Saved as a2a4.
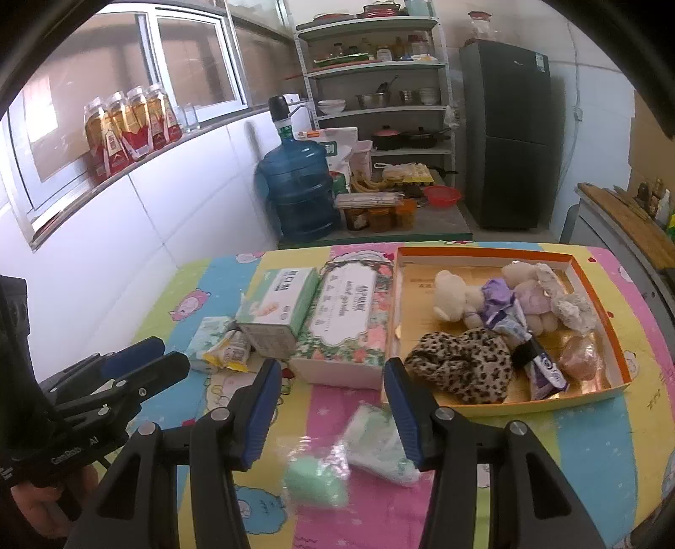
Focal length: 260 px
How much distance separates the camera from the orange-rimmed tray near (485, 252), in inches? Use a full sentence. The orange-rimmed tray near (485, 252) sits 12.7 inches from the camera.
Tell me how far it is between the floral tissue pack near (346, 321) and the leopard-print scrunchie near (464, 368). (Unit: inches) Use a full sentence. The floral tissue pack near (346, 321) and the leopard-print scrunchie near (464, 368) sit about 4.8 inches from each other.
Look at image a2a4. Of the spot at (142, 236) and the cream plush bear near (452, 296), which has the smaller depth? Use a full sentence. Between the spot at (142, 236) and the cream plush bear near (452, 296), the lens is nearest to the cream plush bear near (452, 296).
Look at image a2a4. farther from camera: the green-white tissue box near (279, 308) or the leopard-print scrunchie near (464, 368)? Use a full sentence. When the green-white tissue box near (279, 308) and the leopard-print scrunchie near (464, 368) are compared by camera distance, the farther is the green-white tissue box.
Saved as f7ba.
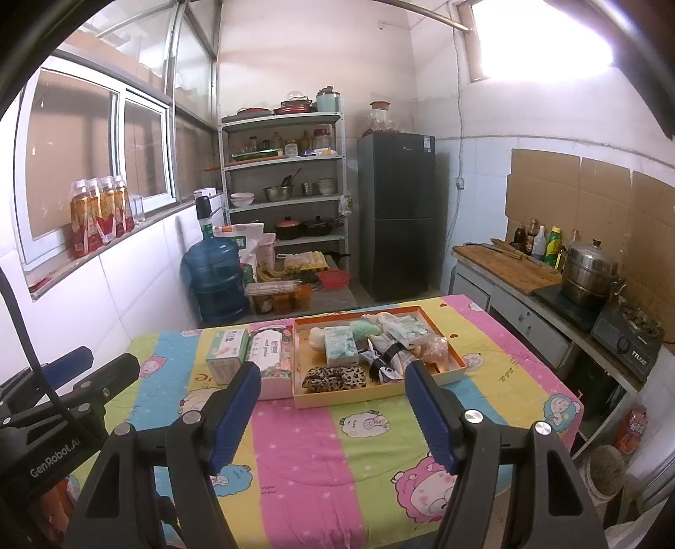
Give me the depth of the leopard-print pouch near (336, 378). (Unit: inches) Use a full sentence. Judging by eye, the leopard-print pouch near (336, 378) is 16.2 inches from the camera.
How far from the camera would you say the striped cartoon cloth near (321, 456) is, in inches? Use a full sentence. In camera coordinates, the striped cartoon cloth near (321, 456) has a depth of 12.2 inches.
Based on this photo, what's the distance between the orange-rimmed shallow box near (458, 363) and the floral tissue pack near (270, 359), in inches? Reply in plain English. Straight-line distance, the orange-rimmed shallow box near (458, 363) to the floral tissue pack near (270, 359): 13.2 inches.
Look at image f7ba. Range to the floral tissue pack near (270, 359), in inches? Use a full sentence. From the lens, the floral tissue pack near (270, 359) is about 16.4 inches away.
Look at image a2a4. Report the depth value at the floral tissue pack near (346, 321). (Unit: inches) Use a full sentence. Looking through the camera, the floral tissue pack near (346, 321) is about 9.5 inches away.
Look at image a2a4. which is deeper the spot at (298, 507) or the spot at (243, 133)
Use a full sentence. Of the spot at (298, 507) and the spot at (243, 133), the one farther from the camera is the spot at (243, 133).
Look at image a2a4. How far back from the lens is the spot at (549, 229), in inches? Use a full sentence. From the lens, the spot at (549, 229) is about 63.7 inches away.
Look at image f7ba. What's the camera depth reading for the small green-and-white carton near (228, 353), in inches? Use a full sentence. The scene depth at the small green-and-white carton near (228, 353) is 16.5 inches.
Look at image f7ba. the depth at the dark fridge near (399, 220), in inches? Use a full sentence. The estimated depth of the dark fridge near (399, 220) from the camera is 80.5 inches.
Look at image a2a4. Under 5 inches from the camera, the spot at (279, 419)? Nope.
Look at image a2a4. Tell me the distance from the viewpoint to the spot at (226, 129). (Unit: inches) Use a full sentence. From the lens, the spot at (226, 129) is about 27.0 inches away.
